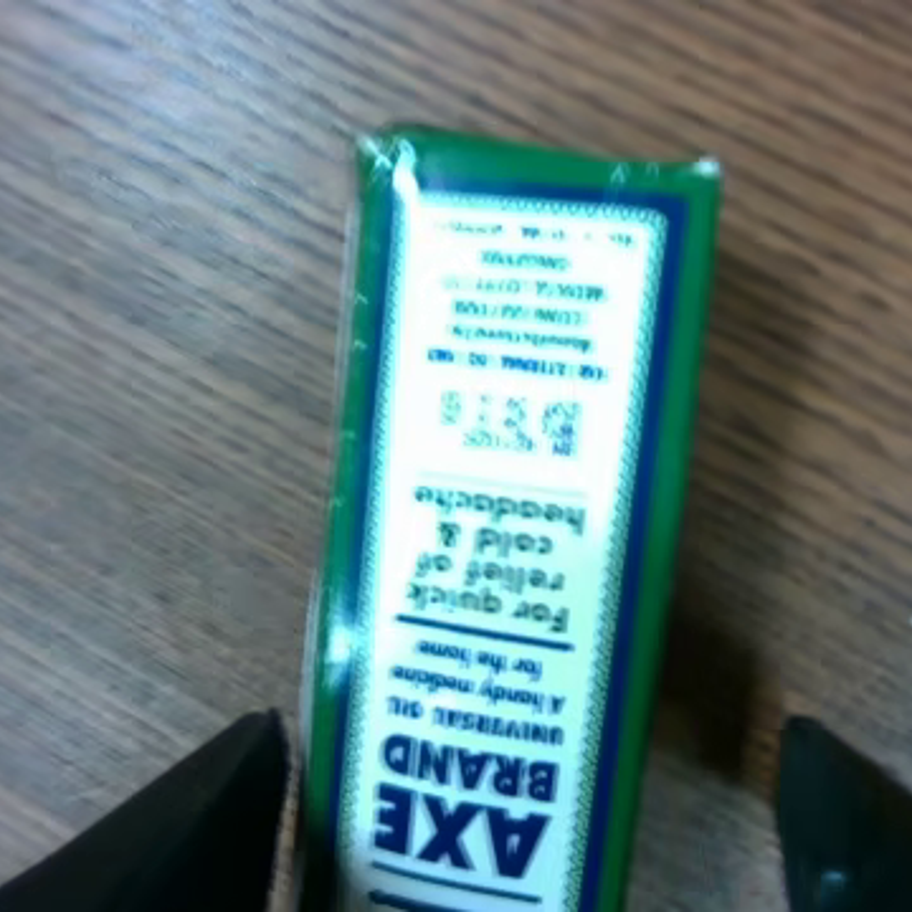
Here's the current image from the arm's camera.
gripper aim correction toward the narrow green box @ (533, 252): 0 cm right and 6 cm up
